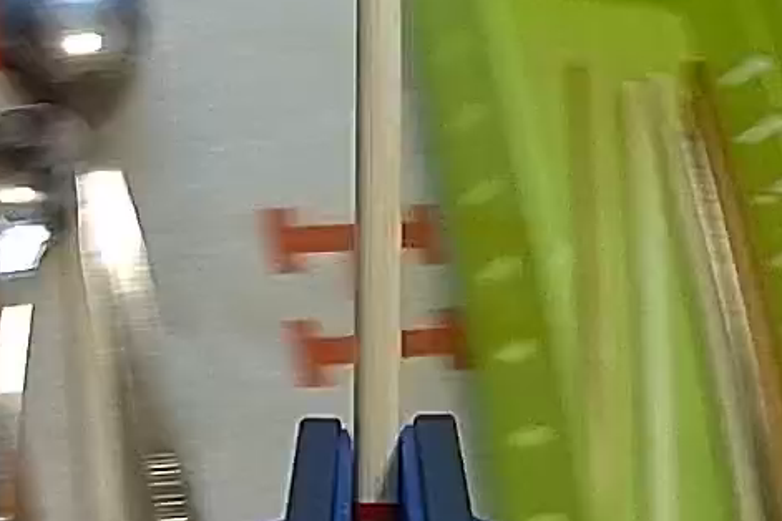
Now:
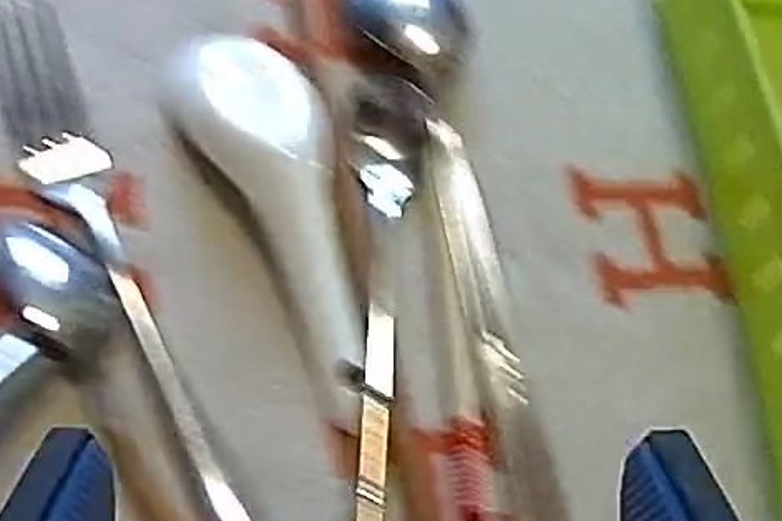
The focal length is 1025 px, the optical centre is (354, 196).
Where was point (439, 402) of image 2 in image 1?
[76, 519]
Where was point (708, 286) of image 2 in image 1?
[437, 351]
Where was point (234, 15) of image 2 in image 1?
out of view
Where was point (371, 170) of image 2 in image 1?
out of view
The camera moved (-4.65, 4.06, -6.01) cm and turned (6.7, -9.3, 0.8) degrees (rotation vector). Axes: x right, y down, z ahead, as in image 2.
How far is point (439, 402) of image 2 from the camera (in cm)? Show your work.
Same point in image 1: (76, 519)
Lens distortion: too large to triangulate
Depth by eye ≈ 26.5 cm
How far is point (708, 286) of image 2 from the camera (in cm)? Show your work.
Same point in image 1: (437, 351)
Lens distortion: too large to triangulate
Depth by eye ≈ 30.2 cm
